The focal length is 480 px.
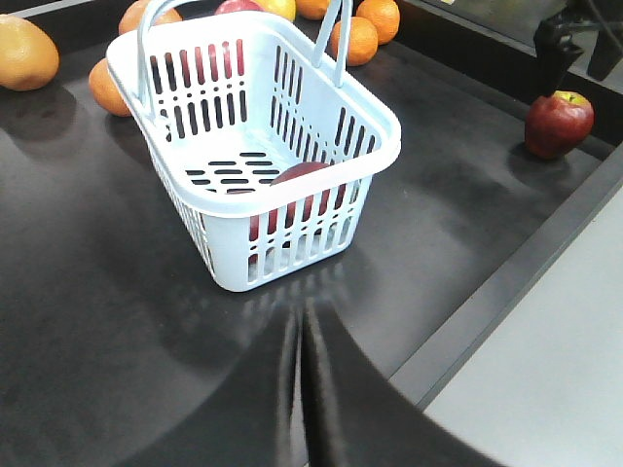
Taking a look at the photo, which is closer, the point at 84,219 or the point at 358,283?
the point at 358,283

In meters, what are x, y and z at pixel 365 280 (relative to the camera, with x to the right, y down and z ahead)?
(0.068, 0.066, 0.479)

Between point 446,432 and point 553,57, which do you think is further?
point 553,57

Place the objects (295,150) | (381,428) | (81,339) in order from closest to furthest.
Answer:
(381,428), (81,339), (295,150)

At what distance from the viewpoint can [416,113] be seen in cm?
69.0

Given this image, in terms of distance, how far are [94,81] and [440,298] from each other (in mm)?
493

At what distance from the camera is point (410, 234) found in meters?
0.523

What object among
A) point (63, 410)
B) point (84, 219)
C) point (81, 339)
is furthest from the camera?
point (84, 219)

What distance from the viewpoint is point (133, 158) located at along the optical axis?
0.593m

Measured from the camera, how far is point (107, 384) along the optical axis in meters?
0.392

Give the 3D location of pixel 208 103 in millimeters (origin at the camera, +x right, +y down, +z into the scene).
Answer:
(-105, -132, 571)

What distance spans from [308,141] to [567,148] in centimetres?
31.6

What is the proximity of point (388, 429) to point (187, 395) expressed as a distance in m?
0.358

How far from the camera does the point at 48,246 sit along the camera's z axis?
1.608 feet

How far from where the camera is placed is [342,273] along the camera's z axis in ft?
1.585

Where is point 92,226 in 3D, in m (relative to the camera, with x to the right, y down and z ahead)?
(-0.216, 0.012, 0.512)

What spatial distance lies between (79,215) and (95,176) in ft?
0.209

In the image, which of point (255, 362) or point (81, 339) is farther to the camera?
point (81, 339)

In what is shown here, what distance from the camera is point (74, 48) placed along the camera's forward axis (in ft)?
2.460

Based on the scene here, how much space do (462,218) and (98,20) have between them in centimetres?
62.0

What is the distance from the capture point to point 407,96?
0.718 metres

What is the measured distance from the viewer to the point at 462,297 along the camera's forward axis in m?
0.469

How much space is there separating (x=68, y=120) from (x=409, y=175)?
0.449 m
